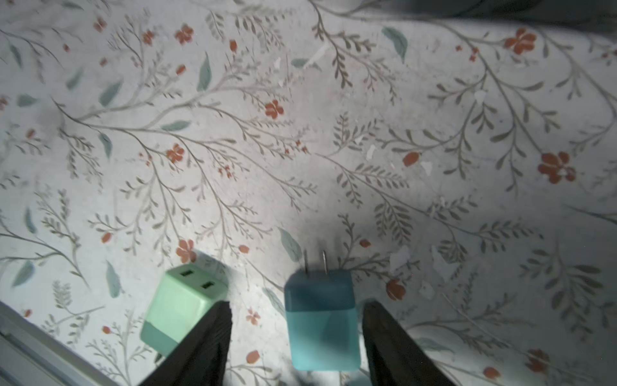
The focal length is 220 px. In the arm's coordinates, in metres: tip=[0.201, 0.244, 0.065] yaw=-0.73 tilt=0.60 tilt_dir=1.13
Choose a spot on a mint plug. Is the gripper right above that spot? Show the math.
Mint plug: at (182, 305)
Going straight down, the gripper lands at: (312, 293)
Gap right in the picture ≈ -0.086 m
Gap up in the picture ≈ -0.014 m
Picture right, in the arm's axes = (cos(yaw), sin(yaw)) = (cos(-0.73), sin(-0.73)) = (0.745, -0.667)
Picture up, in the arm's axes = (-sin(yaw), cos(yaw)) = (0.667, 0.745)
Move = gap right × picture right + gap up × picture up = -0.086 × (0.745, -0.667) + (-0.014) × (0.667, 0.745) = (-0.073, 0.047) m
New position = tip + move = (0.201, 0.244) + (-0.073, 0.047) = (0.128, 0.291) m
Length of the move = √((-0.073)² + 0.047²) = 0.087 m
Lined up (within 0.02 m)? 0.087 ≥ 0.02, so no
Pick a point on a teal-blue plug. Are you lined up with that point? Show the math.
Teal-blue plug: at (322, 320)
Going straight down, the gripper lands at: (312, 293)
Gap right in the picture ≈ 0.005 m
Gap up in the picture ≈ -0.013 m
Picture right, in the arm's axes = (cos(yaw), sin(yaw)) = (cos(-0.73), sin(-0.73)) = (0.745, -0.667)
Picture up, in the arm's axes = (-sin(yaw), cos(yaw)) = (0.667, 0.745)
Move = gap right × picture right + gap up × picture up = 0.005 × (0.745, -0.667) + (-0.013) × (0.667, 0.745) = (-0.005, -0.013) m
New position = tip + move = (0.201, 0.244) + (-0.005, -0.013) = (0.196, 0.231) m
Length of the move = √((-0.005)² + (-0.013)²) = 0.014 m
Lined up (within 0.02 m)? 0.014 < 0.02, so yes
